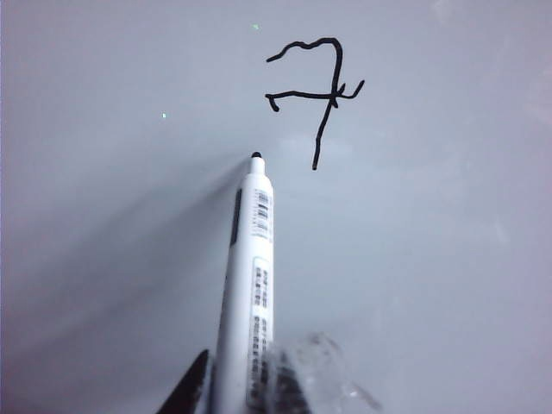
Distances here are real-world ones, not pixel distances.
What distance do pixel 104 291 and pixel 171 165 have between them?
0.076 metres

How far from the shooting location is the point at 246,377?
0.091 m

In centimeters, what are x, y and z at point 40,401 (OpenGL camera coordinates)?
(-12.4, -10.1, -20.1)

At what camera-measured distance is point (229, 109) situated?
0.572 feet

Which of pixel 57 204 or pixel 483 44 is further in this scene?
pixel 57 204

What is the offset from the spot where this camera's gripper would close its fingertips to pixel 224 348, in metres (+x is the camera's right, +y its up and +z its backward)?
(-0.005, 0.002, -0.002)

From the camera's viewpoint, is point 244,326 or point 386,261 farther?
point 386,261

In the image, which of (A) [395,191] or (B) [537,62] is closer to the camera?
(B) [537,62]

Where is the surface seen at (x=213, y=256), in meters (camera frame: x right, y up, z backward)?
(-0.034, -0.026, -0.199)

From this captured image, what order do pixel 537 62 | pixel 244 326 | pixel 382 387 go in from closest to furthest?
pixel 244 326 < pixel 537 62 < pixel 382 387

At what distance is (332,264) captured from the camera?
0.627 feet

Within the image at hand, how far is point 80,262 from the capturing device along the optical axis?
0.201 m

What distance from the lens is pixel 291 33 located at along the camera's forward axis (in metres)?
0.156

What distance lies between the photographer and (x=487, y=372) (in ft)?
0.640

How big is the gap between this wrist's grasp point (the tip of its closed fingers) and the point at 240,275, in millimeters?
25

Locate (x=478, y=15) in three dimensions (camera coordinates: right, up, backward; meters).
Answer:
(0.070, 0.068, -0.139)

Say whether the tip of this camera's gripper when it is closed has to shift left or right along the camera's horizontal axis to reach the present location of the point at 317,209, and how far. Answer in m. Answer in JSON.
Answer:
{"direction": "right", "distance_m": 0.026}

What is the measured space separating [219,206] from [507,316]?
143 millimetres

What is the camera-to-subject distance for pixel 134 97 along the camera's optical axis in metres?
0.178

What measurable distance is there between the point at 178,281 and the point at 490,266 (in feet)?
0.486

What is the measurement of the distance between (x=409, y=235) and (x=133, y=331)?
0.481ft

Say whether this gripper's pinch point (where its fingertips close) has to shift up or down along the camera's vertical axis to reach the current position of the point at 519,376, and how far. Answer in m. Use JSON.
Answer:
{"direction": "down", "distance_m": 0.046}

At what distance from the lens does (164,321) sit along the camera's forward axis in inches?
8.07

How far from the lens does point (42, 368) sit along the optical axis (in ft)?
0.655

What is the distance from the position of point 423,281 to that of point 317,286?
5.0 cm

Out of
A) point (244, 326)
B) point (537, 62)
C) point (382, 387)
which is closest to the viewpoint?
point (244, 326)

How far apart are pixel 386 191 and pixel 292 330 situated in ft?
0.296
